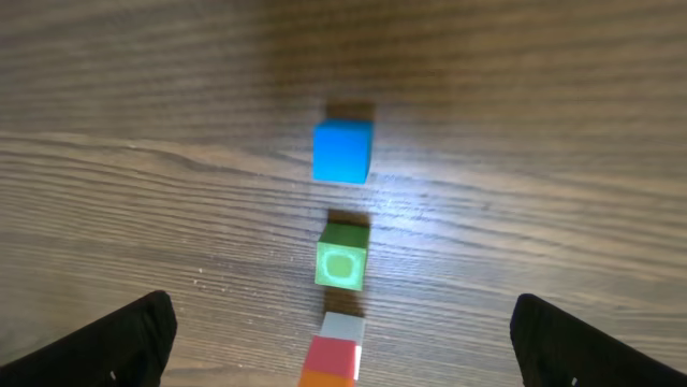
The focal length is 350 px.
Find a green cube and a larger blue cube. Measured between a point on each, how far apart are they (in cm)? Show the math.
Green cube: pixel (341, 245), depth: about 18.7 cm
Larger blue cube: pixel (341, 156), depth: about 17.1 cm
Gap across the image: about 4.5 cm
Depth gap = 18.7 - 17.1 = 1.6 cm
Total distance = sqrt(gap across the image^2 + depth gap^2) = sqrt(4.5^2 + 1.6^2) = 4.8 cm
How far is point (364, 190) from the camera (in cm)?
20.2
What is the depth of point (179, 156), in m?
0.213
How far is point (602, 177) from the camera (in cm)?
18.1
